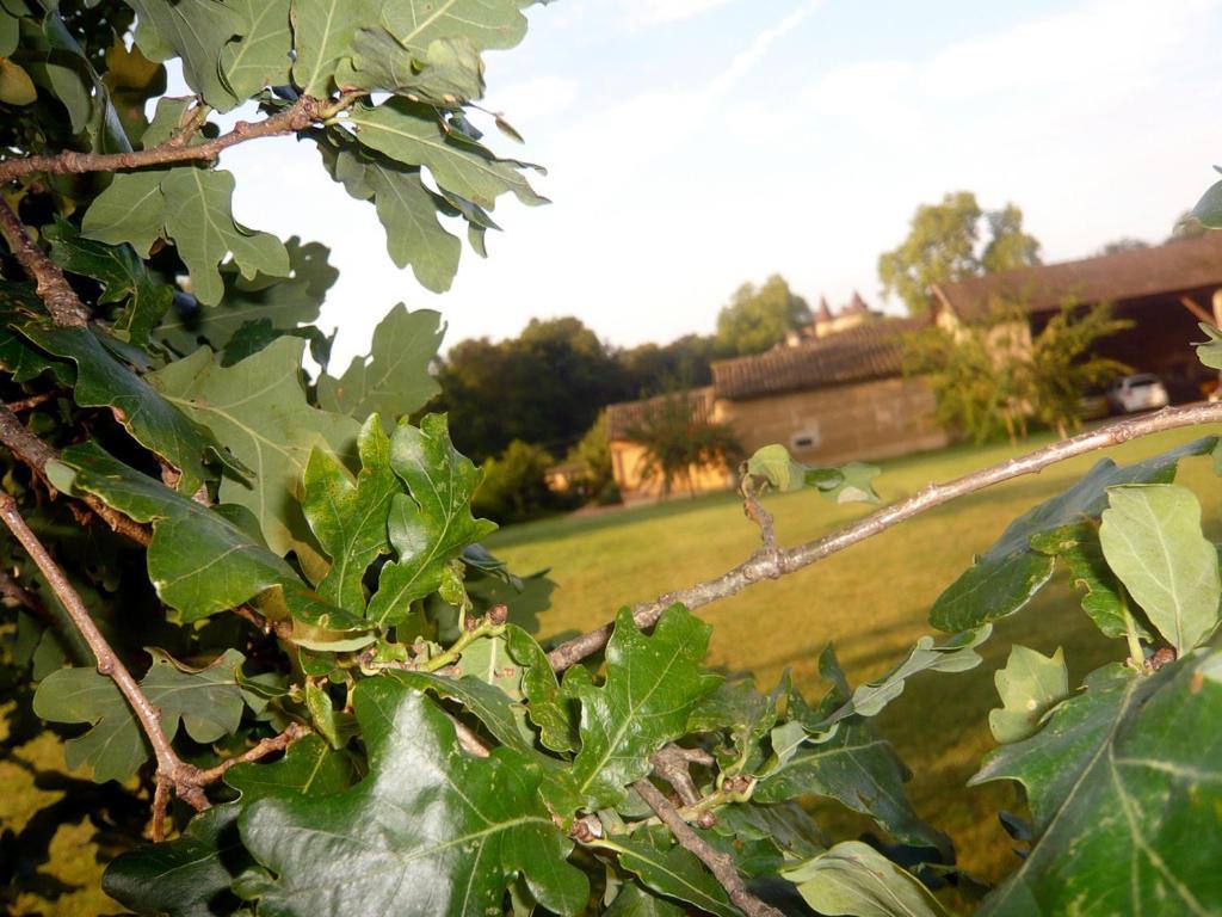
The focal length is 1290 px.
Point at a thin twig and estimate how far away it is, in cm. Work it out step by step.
Position in the image: (255, 752)
Opposite edges: (198, 780), (308, 726)
Size in pixels = sqrt((308 - 198)**2 + (780 - 726)**2) = 123 px
True size ~ 3.6 cm
Depth = focal length * true size / size in pixels = 1290 * 3.6 / 123 = 37.8 cm
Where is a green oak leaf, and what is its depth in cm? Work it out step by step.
Position in the image: (209, 553)
Opposite edges: (62, 455), (363, 644)
Size in pixels = sqrt((363 - 62)**2 + (644 - 455)**2) = 355 px
True size ~ 10.5 cm
Depth = focal length * true size / size in pixels = 1290 * 10.5 / 355 = 38.2 cm
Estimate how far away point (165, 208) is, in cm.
38.9
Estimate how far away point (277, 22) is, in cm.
38.7
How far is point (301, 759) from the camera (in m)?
0.38
